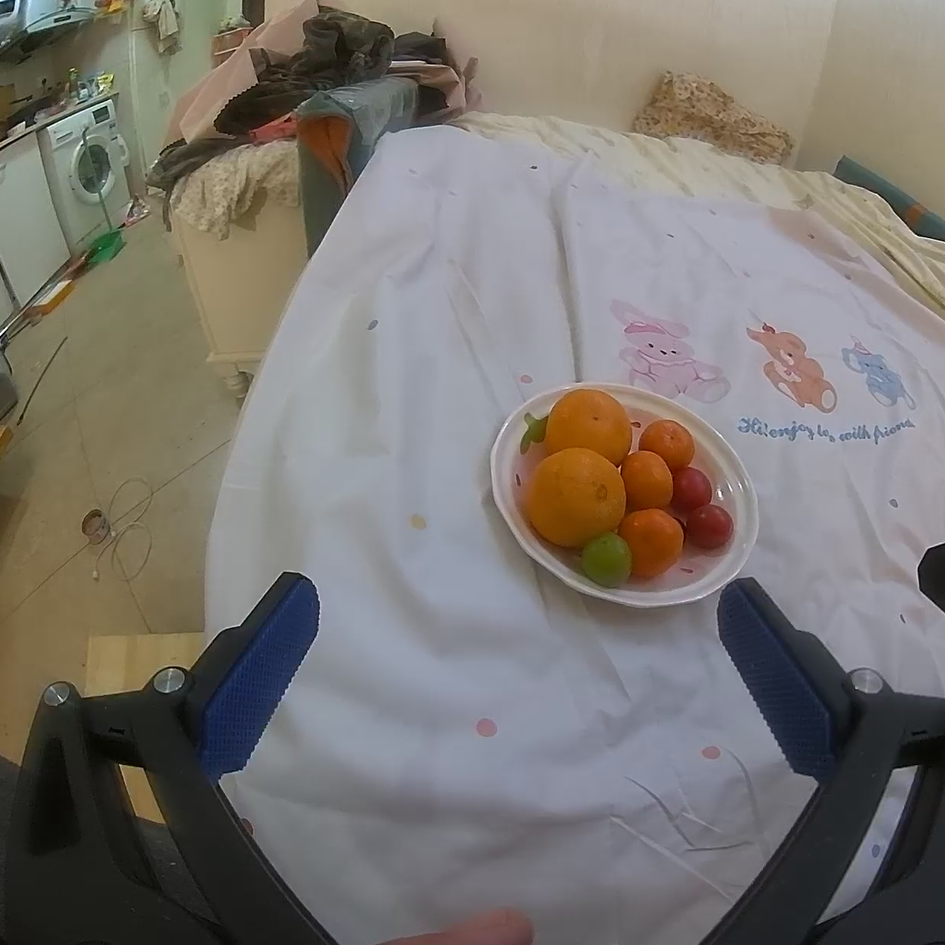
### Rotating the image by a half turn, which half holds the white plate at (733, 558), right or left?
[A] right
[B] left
B

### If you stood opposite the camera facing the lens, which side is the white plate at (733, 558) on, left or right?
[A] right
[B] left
B

